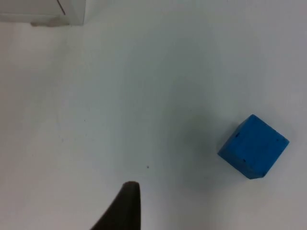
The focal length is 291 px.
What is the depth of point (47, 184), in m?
0.353
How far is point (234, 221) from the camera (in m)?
0.340
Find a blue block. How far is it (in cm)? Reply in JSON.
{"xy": [254, 146], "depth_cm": 30.8}
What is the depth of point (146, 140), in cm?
36.4
